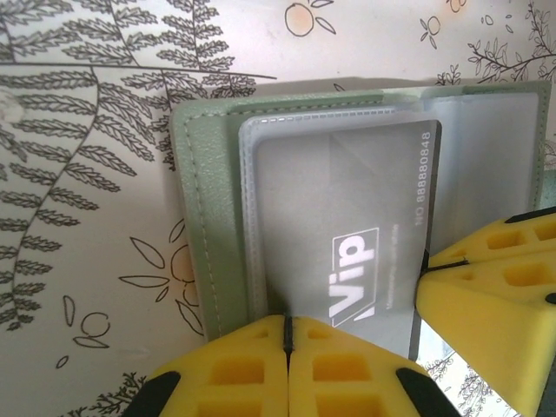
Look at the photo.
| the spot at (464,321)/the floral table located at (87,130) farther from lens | The spot at (464,321) |
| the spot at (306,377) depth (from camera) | 61 mm |
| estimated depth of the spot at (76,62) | 64 mm |
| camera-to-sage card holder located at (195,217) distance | 77 mm |
